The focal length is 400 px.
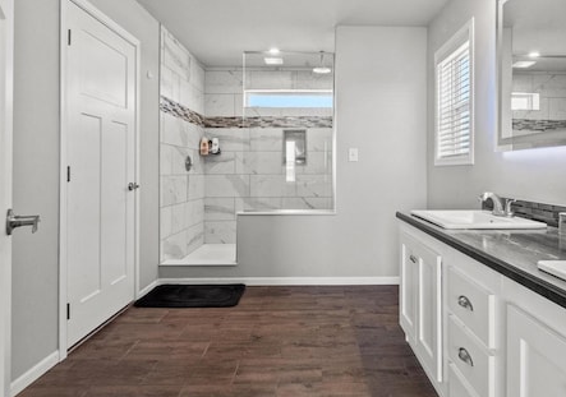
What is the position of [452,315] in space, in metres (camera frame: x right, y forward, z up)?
(0.68, 1.53, -0.47)

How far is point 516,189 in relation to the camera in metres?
2.13

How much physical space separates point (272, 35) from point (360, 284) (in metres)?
2.60

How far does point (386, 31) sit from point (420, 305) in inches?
110

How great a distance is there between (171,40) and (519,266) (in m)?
3.96

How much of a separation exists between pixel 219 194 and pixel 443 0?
11.0ft

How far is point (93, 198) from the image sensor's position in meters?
2.72

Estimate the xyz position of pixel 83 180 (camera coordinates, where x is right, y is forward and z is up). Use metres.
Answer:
(-1.24, 2.60, 0.11)

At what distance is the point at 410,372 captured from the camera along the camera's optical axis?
208 cm

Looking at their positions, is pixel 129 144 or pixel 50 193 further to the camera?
pixel 129 144

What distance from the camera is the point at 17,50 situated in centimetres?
205

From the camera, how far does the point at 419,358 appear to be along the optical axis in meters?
2.05

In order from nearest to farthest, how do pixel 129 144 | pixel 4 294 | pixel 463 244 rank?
pixel 4 294
pixel 463 244
pixel 129 144

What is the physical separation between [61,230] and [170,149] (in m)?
1.86

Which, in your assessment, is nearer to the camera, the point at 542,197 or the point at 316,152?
the point at 542,197

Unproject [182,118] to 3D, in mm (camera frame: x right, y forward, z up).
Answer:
(-1091, 4460, 880)

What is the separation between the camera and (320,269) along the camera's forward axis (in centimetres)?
385

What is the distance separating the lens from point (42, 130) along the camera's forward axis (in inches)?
87.6

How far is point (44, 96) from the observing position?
2238 millimetres

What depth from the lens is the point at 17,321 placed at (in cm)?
205

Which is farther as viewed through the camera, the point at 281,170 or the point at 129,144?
the point at 281,170

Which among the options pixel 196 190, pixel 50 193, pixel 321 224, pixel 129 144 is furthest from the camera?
pixel 196 190

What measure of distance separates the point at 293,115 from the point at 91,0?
1.94 metres
